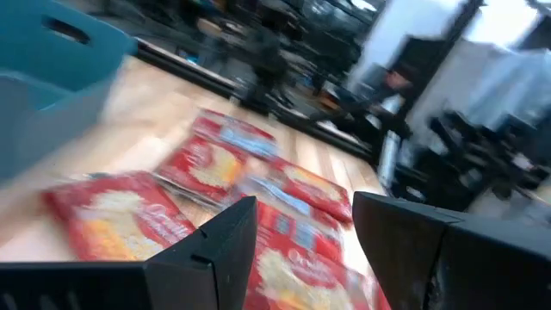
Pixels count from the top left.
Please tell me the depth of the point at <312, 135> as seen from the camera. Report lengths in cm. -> The range from the camera to the point at <312, 135> is 79.8 cm.
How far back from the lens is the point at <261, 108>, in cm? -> In this image, the depth of the point at <261, 108> is roughly 74.2 cm.
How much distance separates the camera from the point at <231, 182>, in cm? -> The estimated depth of the point at <231, 182> from the camera is 41.2 cm.
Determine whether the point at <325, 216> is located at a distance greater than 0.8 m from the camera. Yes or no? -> No
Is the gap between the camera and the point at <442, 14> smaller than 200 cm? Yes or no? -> No
